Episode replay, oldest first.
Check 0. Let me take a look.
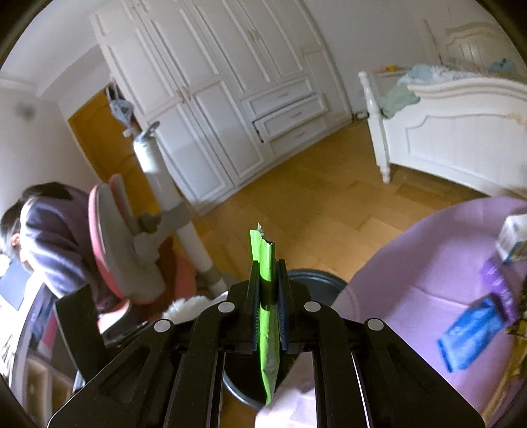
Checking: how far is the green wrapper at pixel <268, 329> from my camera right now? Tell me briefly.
It's about 10.8 centimeters away.
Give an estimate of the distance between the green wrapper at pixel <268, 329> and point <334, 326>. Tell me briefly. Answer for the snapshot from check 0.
Looks like 5.6 centimeters.
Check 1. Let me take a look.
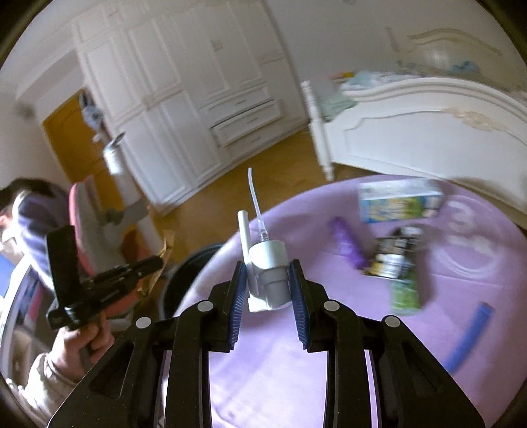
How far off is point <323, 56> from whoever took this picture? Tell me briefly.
Estimated at 198.6 centimeters.
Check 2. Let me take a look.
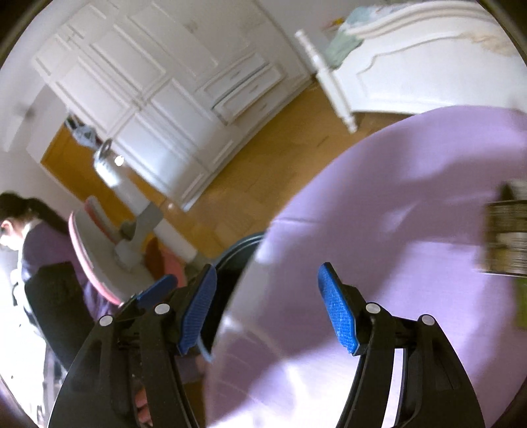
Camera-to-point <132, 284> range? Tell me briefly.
Roughly 54.1 centimeters from the viewpoint.
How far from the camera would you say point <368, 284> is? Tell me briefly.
About 14.5 centimeters.
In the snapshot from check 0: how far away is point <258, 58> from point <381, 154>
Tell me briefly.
approx 149.7 centimeters
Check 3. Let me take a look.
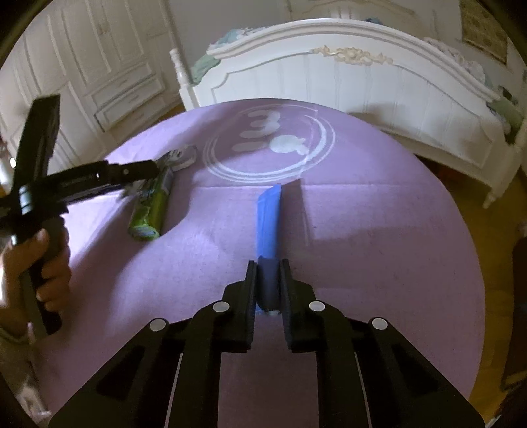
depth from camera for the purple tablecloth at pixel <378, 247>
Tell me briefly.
Roughly 12.9 centimeters from the viewpoint.
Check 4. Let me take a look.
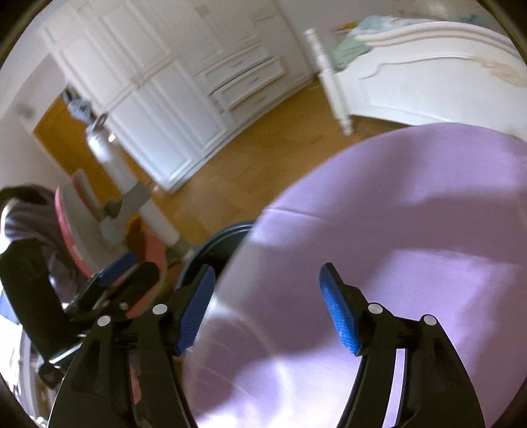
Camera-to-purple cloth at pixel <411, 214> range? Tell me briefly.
I'd estimate 15.9 centimeters.
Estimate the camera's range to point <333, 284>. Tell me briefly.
It's about 9.5 centimeters away.
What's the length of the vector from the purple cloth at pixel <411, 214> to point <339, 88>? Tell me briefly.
It comes to 109.8 centimeters.
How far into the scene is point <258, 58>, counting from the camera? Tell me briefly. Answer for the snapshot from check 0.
154.6 centimeters, roughly.
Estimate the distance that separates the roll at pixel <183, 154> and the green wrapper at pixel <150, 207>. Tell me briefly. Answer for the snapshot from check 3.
Somewhere around 8.2 centimeters.
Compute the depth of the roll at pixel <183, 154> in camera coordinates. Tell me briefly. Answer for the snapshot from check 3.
Approximately 21.6 centimeters.
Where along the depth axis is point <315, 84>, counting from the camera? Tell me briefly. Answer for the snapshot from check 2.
I'd estimate 198.9 centimeters.
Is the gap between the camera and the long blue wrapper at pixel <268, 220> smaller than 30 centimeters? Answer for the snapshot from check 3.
Yes.
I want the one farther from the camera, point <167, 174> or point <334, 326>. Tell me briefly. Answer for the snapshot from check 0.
Point <167, 174> is the farther one.
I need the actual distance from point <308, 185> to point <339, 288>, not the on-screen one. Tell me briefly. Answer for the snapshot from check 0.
Straight line: 127.5 centimeters.
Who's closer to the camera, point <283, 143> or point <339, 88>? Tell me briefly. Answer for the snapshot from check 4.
Point <339, 88> is closer.
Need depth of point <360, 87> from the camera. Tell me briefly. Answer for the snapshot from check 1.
Its depth is about 80.8 centimeters.
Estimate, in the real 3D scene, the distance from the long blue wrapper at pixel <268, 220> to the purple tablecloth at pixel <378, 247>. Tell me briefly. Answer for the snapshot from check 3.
Looks like 8.2 centimeters.
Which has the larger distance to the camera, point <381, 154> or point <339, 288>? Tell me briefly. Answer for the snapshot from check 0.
Looks like point <381, 154>.
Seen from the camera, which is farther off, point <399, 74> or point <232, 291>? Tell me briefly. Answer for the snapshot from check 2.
Point <399, 74> is further away.
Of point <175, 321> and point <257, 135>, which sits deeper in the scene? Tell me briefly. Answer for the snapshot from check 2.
Point <257, 135>.
